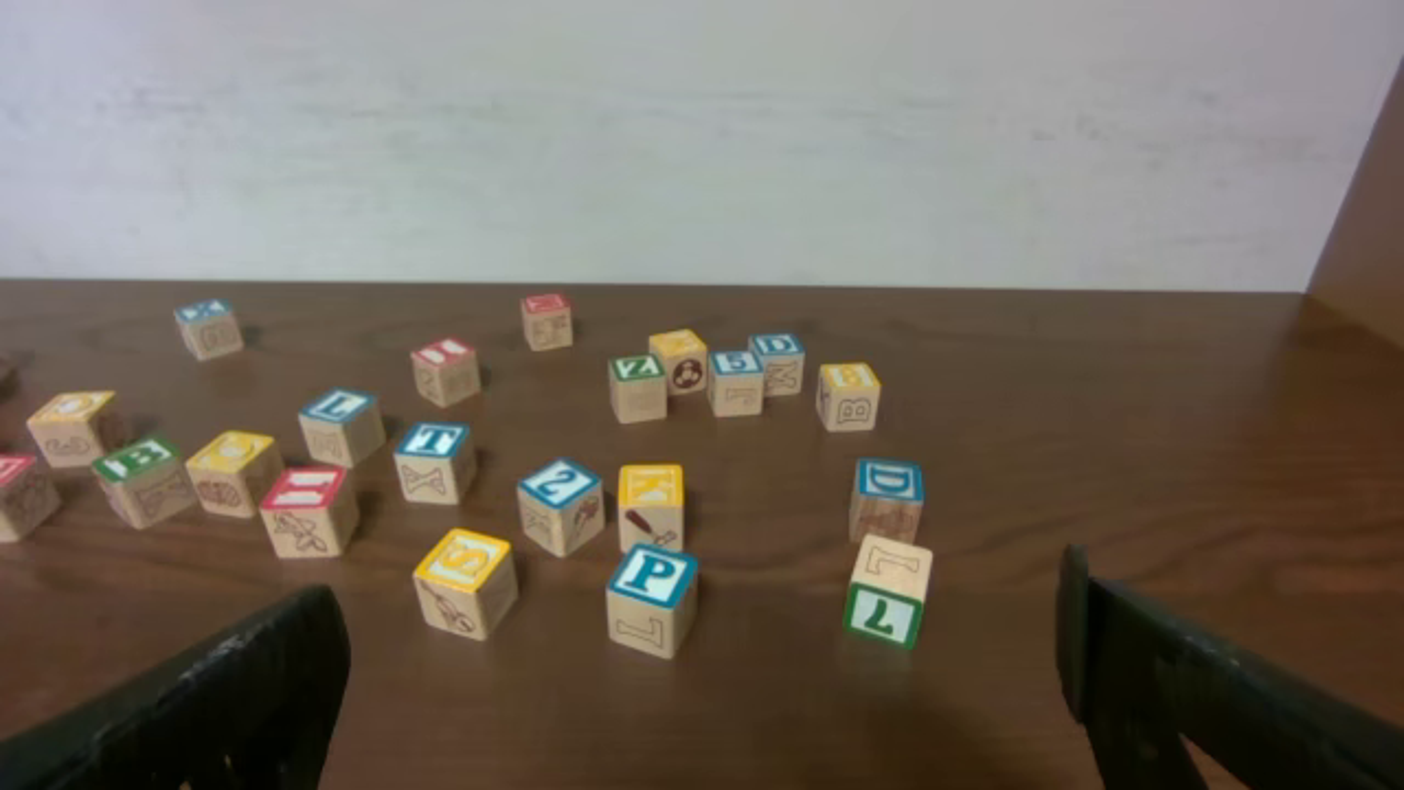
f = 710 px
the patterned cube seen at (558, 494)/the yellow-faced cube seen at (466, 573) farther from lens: The patterned cube.
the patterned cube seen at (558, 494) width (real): 0.045 metres.
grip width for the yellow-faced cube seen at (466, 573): 0.044 metres.
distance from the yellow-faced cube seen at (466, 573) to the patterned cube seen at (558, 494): 0.058 metres.
